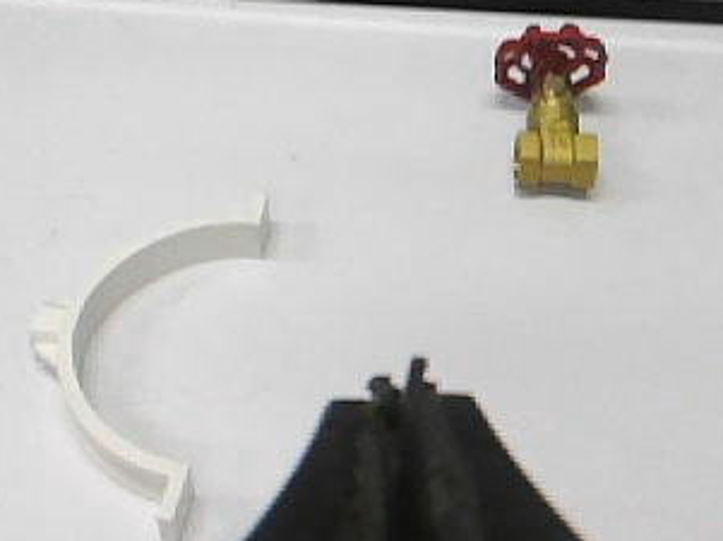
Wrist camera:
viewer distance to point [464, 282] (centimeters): 48
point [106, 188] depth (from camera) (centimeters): 51
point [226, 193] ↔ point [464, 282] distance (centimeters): 11
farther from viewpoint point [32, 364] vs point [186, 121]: point [186, 121]
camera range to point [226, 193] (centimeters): 51
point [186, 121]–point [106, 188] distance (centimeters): 5
